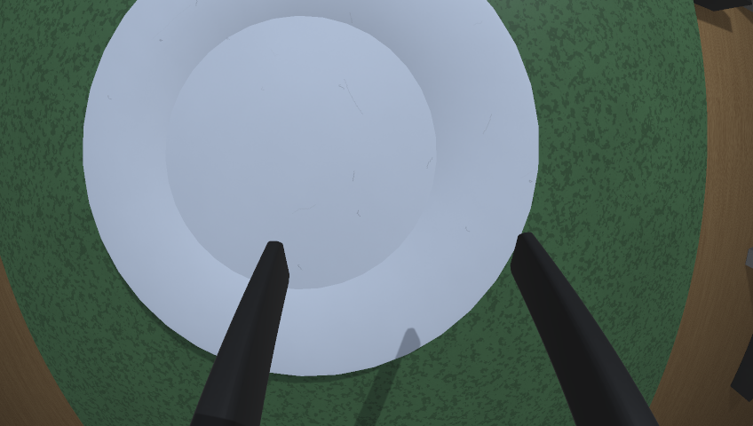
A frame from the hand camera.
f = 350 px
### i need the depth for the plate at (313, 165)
That's 15.5 centimeters.

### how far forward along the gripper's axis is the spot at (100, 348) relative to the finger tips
Around 2.1 centimeters forward.

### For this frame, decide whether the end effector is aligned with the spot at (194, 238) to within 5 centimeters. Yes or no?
No

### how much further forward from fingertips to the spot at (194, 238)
About 4.7 centimeters, forward only.

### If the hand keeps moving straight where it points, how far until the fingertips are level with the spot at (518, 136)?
Something like 6.1 centimeters.

